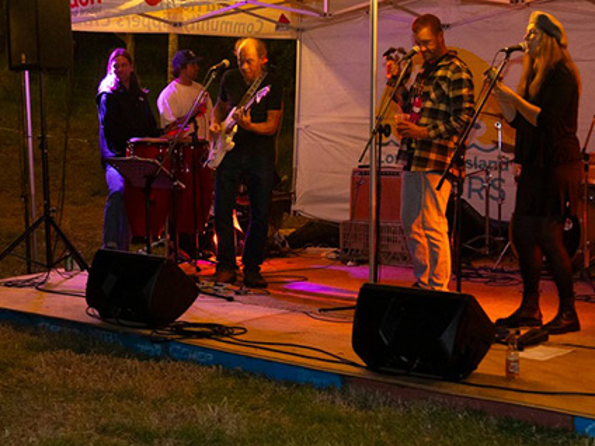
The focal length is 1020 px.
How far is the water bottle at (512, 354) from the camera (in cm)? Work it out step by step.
Edges: (512, 330), (511, 379)
Real size: about 24.0 cm
Size in the image = sqrt((512 - 511)^2 + (379 - 330)^2) = 49 px
Distance = focal length * real size / size in the image = 1020 * 24.0 / 49 = 499.6 cm
